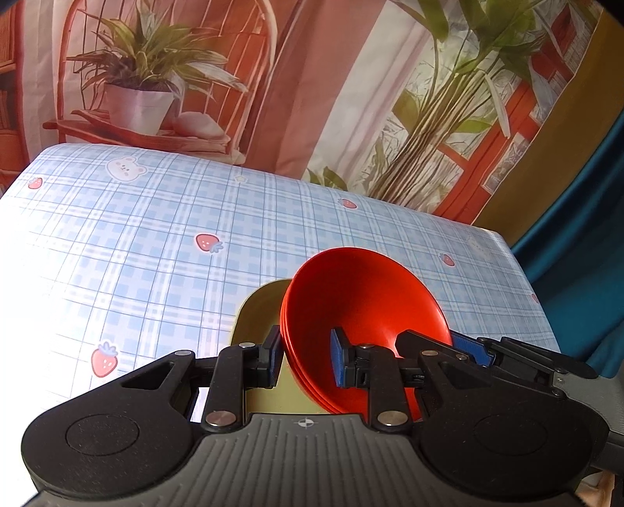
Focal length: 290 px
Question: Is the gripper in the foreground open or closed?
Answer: The gripper is open, with a gap between its two fingers.

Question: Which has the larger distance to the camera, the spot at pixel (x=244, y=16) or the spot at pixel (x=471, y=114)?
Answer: the spot at pixel (x=471, y=114)

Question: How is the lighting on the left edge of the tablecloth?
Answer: Very bright and washed out.

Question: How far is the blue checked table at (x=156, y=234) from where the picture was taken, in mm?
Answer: around 263 millimetres

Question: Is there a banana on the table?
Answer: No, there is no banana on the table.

